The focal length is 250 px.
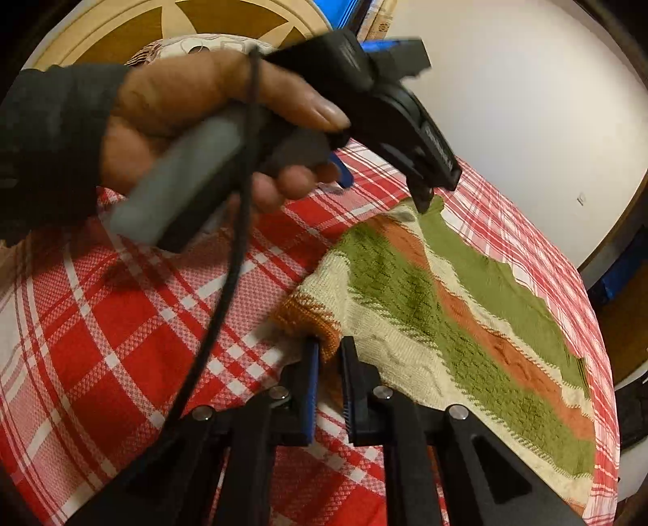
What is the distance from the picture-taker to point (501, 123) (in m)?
1.208

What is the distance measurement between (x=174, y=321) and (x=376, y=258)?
126 mm

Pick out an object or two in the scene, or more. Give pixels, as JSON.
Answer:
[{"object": "black cable", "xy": [227, 283]}, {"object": "round headboard", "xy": [161, 28]}]

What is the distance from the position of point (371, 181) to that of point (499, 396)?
28.6 cm

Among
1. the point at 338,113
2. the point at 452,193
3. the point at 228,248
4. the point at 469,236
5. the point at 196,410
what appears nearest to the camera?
the point at 196,410

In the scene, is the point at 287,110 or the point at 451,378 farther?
the point at 451,378

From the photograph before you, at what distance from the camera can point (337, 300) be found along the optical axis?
4.78 inches

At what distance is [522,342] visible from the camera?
0.594 feet

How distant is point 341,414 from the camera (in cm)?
11.1

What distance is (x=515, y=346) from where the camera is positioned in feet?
0.542

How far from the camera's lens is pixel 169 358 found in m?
0.096

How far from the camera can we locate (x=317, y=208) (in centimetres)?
21.7

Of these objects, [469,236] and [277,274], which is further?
[469,236]

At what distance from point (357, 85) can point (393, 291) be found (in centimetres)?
11.5

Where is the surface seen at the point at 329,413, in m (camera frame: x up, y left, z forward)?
(-0.067, -0.001, 0.110)

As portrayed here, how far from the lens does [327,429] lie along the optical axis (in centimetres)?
10.4

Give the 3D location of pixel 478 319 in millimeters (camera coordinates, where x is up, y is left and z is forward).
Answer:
(-35, -128, 180)

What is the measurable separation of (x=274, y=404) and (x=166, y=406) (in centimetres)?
5.9
